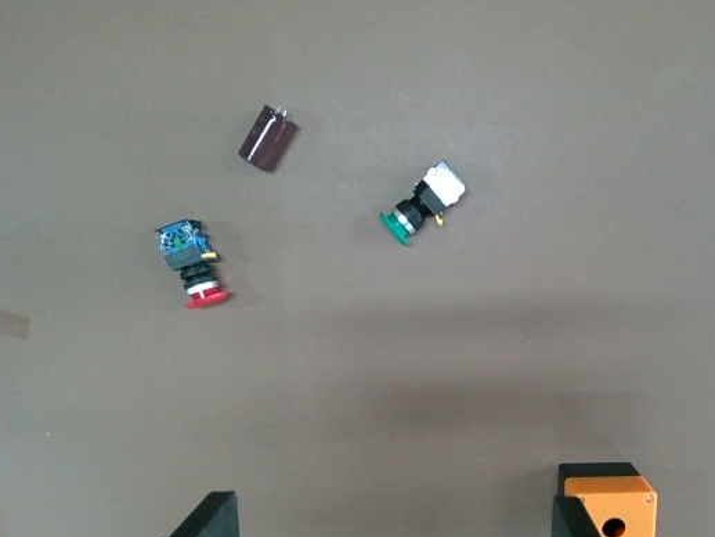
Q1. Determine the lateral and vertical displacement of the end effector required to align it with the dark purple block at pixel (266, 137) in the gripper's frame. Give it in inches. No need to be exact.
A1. left: 5 inches, up: 7 inches

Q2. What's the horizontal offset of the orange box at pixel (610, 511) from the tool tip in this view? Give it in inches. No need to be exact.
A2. right: 7 inches

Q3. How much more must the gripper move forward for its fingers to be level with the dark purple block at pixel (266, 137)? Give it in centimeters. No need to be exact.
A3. 33 centimeters

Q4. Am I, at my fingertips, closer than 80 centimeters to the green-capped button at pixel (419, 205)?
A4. yes

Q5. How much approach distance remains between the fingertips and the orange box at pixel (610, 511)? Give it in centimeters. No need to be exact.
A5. 31 centimeters

